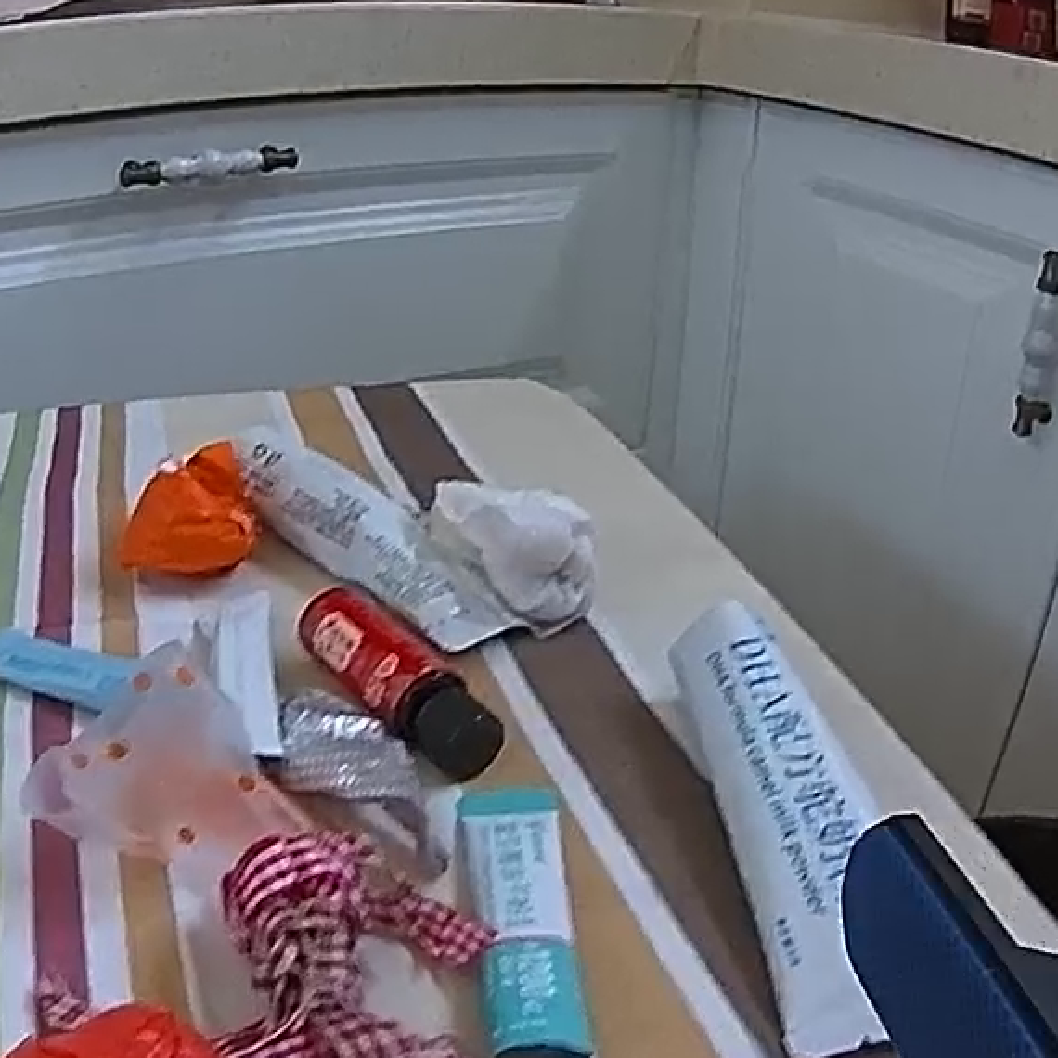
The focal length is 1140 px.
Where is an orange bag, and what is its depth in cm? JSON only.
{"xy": [192, 522], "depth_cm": 35.8}
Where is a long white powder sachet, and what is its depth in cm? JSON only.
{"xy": [780, 773], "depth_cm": 25.1}
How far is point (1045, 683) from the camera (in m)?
0.665
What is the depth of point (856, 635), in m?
0.829
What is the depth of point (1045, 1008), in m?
0.075
